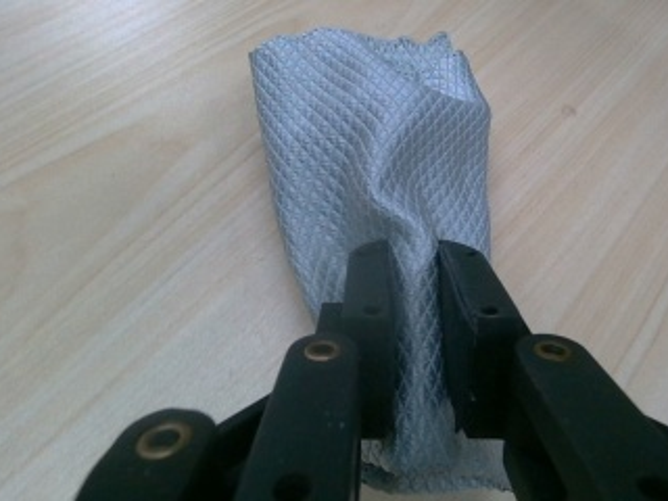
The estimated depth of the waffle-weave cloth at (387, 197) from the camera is 3.6 in.
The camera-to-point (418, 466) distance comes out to 3.3 in.
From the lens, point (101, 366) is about 5.2 in away.
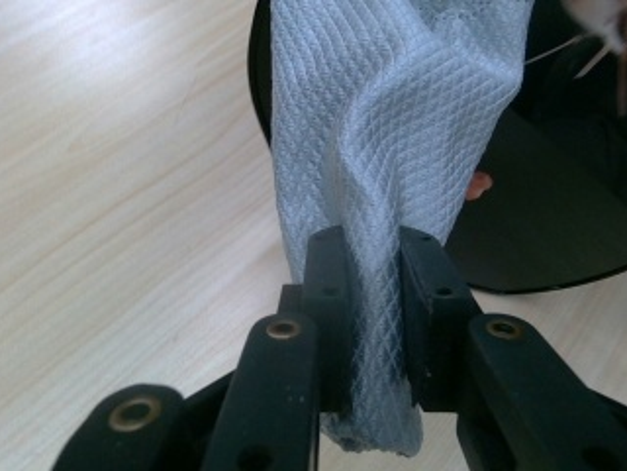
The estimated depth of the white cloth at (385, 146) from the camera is 3.7 in.
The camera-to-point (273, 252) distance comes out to 9.6 in.
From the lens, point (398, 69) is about 3.7 in away.
